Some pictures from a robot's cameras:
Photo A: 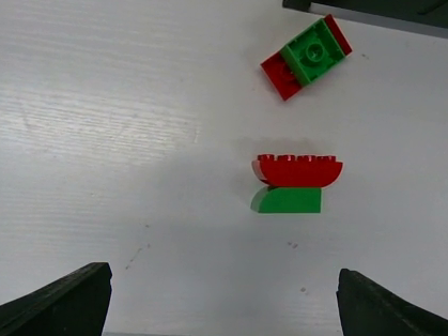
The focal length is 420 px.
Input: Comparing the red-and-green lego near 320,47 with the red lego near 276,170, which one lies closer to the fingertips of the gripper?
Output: red lego
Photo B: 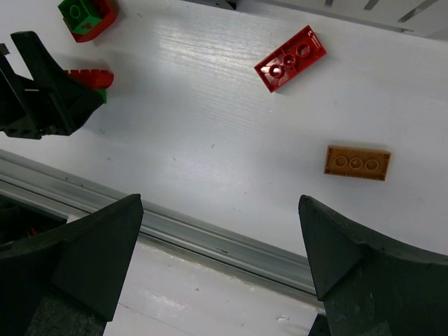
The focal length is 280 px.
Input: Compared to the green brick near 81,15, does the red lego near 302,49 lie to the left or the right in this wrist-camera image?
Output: right
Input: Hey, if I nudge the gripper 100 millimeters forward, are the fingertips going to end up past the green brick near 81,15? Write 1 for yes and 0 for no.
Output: 0
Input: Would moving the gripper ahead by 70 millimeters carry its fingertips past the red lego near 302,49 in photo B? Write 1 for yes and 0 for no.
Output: 0
